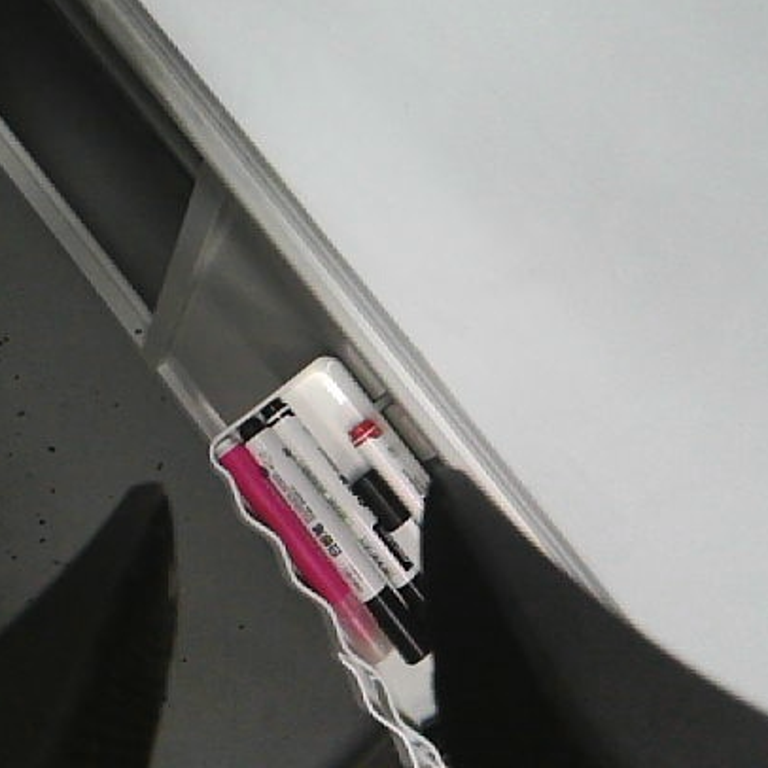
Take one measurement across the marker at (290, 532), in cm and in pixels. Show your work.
Actual span ≈ 13.3 cm
Endpoints: (224, 442), (383, 658)
Span in the image = √((383 − 224)² + (658 − 442)²) = 268 px
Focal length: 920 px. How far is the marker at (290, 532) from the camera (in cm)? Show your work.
Depth = focal length × actual span ÷ span in the image = 920 × 13.3 ÷ 268 = 45.7 cm
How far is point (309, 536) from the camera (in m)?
0.466
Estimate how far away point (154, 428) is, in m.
1.168
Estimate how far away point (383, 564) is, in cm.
47.1
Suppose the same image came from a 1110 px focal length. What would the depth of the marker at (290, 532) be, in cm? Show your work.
Depth = focal length × actual span ÷ span in the image = 1110 × 13.3 ÷ 268 = 55.1 cm
